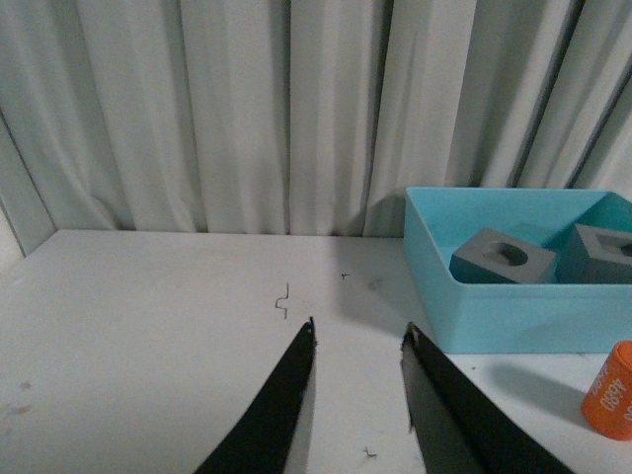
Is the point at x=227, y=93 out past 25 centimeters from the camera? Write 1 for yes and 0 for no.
1
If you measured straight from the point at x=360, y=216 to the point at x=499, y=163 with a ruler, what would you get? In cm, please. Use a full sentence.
The point at x=360, y=216 and the point at x=499, y=163 sit about 21.8 centimeters from each other.
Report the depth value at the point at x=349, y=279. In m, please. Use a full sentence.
The distance between the lens and the point at x=349, y=279 is 0.553 meters.
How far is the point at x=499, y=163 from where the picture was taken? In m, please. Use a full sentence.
The point at x=499, y=163 has a depth from the camera of 0.573 meters.
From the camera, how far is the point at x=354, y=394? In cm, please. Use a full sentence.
The point at x=354, y=394 is at a depth of 39.3 centimeters.
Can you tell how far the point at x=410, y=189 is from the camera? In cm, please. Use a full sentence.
The point at x=410, y=189 has a depth from the camera of 57.2 centimeters.
